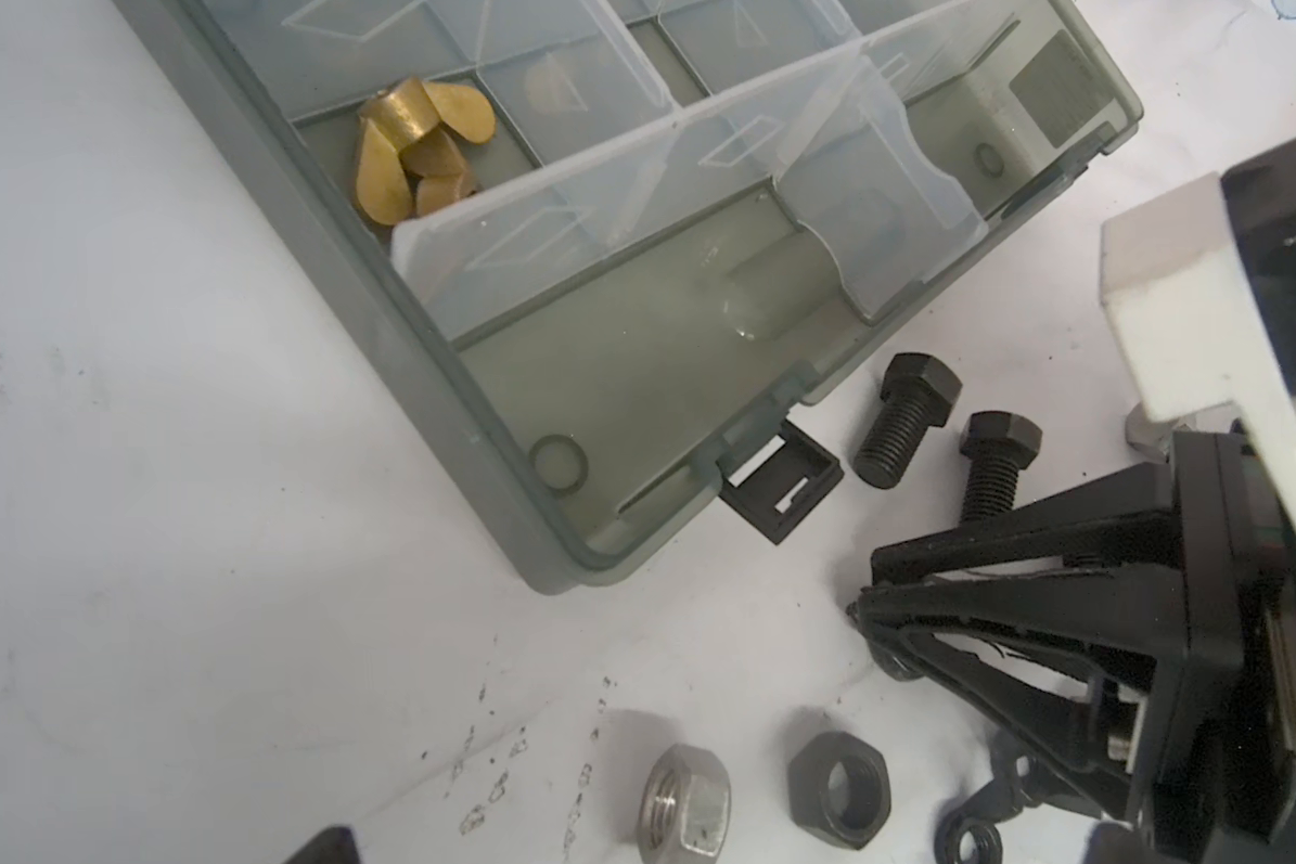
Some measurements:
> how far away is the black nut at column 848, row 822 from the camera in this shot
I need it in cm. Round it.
18
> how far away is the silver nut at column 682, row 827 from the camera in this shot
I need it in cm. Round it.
15
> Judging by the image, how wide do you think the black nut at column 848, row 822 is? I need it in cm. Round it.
3
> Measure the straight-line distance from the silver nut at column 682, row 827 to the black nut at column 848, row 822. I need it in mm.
52
